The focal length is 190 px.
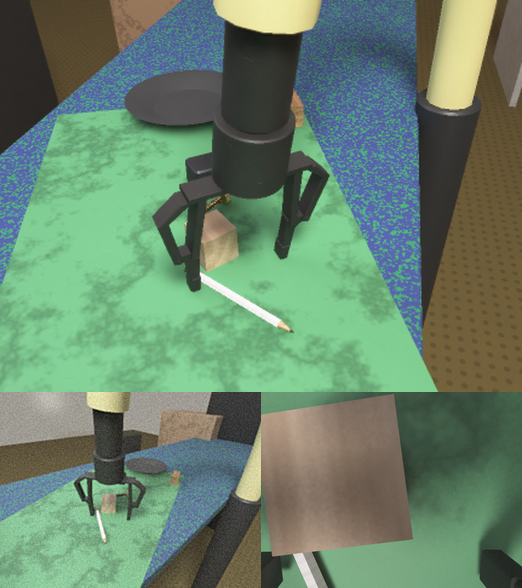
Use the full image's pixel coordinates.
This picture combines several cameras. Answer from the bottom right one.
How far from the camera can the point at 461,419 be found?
86 millimetres

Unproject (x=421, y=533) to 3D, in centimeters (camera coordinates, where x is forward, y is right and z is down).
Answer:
(8.7, 1.3, 1.9)

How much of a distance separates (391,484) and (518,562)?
2.96 inches

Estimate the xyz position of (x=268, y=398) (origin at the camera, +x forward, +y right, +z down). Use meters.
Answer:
(0.084, -0.056, -0.042)

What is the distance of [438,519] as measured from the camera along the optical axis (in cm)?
8.7

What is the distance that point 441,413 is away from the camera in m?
0.086

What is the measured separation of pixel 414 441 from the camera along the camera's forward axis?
0.282 feet

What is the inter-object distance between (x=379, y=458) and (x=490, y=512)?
0.063 metres

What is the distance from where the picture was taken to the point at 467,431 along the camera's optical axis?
0.283 ft

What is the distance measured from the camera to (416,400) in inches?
3.37

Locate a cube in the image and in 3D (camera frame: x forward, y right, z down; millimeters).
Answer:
[333, 476], at (48, -15, -4)

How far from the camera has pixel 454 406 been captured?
3.38 inches

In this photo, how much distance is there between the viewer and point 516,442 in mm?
87

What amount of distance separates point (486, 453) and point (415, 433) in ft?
0.106

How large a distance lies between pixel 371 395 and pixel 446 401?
33mm
